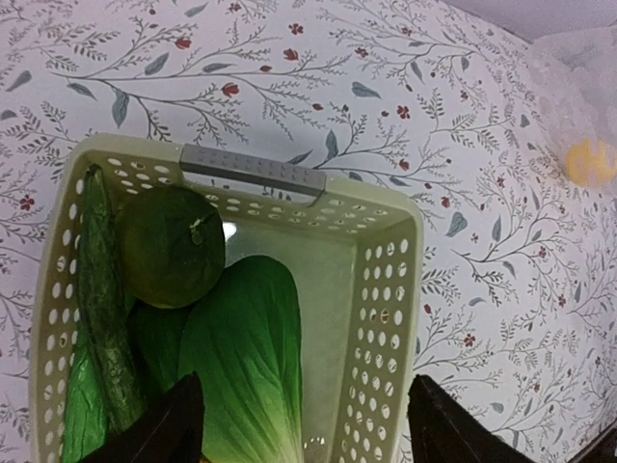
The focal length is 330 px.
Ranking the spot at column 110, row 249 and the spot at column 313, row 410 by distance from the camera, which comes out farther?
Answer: spot at column 313, row 410
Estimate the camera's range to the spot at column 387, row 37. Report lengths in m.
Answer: 0.334
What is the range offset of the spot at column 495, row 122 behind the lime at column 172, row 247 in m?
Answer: 0.182
